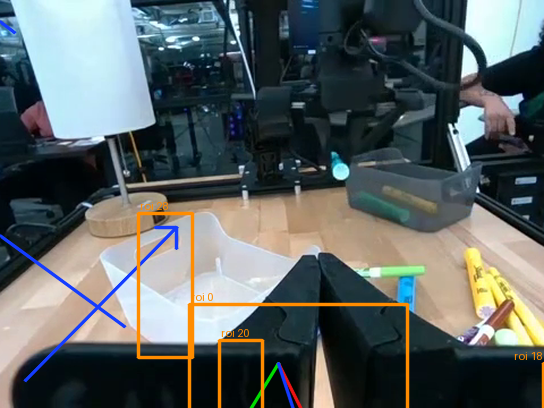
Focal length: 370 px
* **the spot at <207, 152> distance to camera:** 3.361 metres
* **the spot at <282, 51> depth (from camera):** 0.638 metres
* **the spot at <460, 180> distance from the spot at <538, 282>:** 0.176 metres
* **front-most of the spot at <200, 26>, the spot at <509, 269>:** The spot at <509, 269>
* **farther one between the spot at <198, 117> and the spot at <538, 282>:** The spot at <198, 117>
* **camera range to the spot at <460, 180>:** 0.523 metres
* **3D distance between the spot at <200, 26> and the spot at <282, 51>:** 3.008 metres
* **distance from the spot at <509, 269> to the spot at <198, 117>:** 3.089 metres
